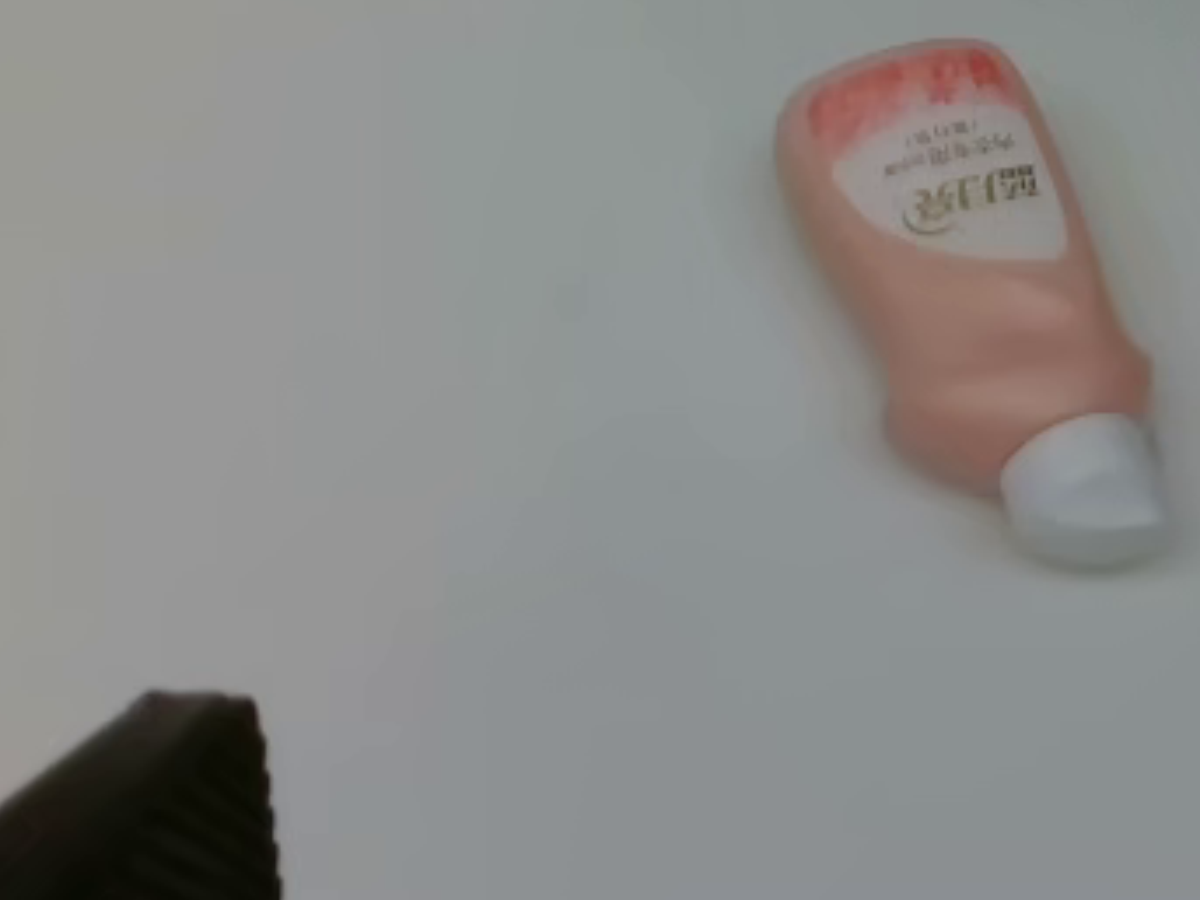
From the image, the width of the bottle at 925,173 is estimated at 0.045 metres.
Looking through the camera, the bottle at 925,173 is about 0.416 metres away.
